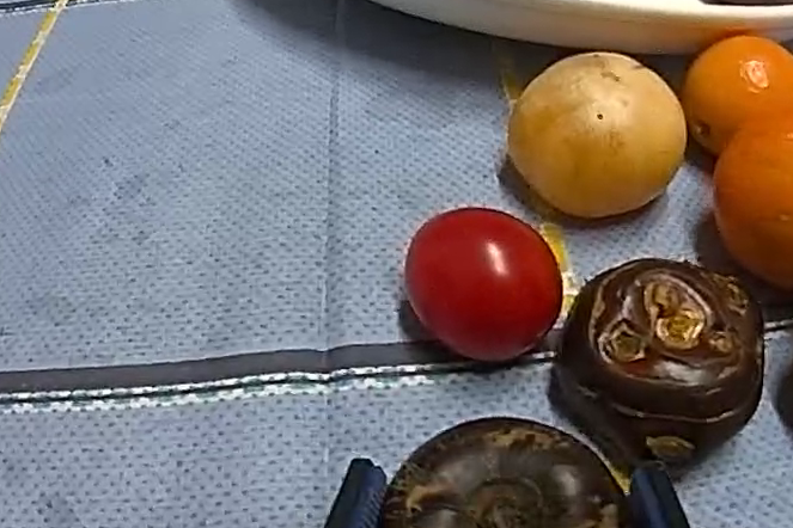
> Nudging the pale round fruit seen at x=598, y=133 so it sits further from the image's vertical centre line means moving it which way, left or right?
right
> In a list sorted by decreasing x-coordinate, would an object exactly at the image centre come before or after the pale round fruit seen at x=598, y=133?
after
